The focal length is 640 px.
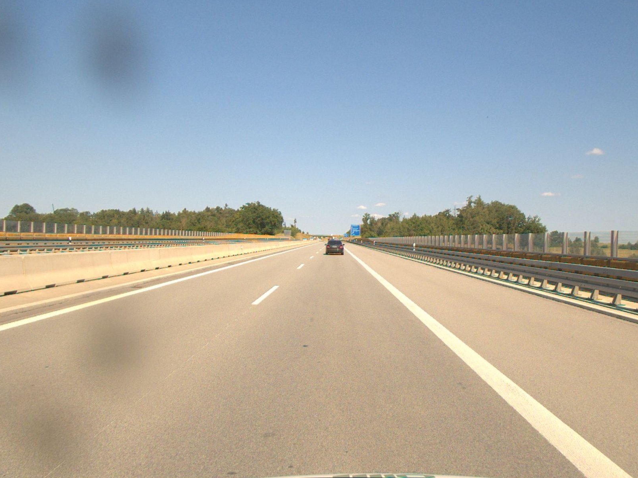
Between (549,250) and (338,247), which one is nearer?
(549,250)

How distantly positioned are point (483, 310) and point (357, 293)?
16.1 feet

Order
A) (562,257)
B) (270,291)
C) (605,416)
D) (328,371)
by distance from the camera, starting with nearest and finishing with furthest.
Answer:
(605,416)
(328,371)
(270,291)
(562,257)

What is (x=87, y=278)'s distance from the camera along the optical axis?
761 inches

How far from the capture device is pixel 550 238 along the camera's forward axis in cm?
2388

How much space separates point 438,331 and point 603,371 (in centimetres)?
366

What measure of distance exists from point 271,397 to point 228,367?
5.28 feet

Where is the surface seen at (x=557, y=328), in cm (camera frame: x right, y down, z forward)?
(417, 150, 1110)

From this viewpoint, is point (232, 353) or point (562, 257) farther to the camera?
point (562, 257)

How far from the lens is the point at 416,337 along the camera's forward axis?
10302mm

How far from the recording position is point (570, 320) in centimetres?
1219

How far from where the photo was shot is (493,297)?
17058 mm

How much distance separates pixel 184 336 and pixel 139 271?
1481 cm

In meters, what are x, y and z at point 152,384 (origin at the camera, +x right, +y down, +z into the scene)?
(-1.77, 1.48, 6.95)

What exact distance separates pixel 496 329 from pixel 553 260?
12.9 meters

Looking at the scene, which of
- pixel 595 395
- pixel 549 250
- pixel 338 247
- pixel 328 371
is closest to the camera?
pixel 595 395

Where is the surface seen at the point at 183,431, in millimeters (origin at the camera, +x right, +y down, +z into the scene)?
(-1105, 1499, 5317)

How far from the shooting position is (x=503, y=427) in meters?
5.30

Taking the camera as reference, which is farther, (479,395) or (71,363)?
(71,363)

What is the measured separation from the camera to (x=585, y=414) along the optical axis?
5.65 m

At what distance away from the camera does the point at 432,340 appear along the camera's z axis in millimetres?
9801

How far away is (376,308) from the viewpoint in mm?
14269

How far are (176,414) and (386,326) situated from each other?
20.1ft
